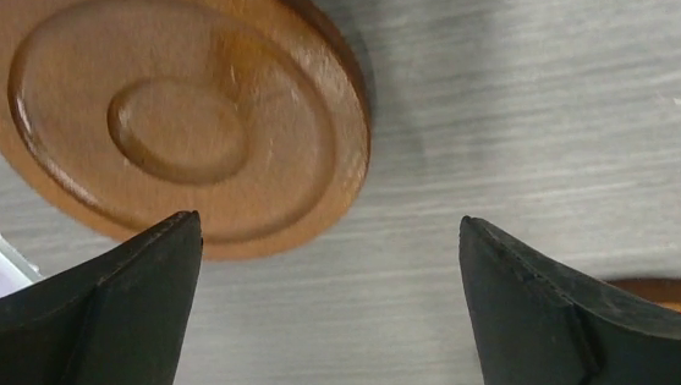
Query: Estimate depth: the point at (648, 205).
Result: 17.4 centimetres.
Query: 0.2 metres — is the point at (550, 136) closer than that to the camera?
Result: Yep.
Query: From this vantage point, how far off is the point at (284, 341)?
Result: 25.1 centimetres.
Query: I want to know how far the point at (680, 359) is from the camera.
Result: 5.5 centimetres.
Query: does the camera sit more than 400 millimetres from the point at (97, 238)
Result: Nope.
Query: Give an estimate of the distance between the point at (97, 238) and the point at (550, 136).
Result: 16.5 centimetres.
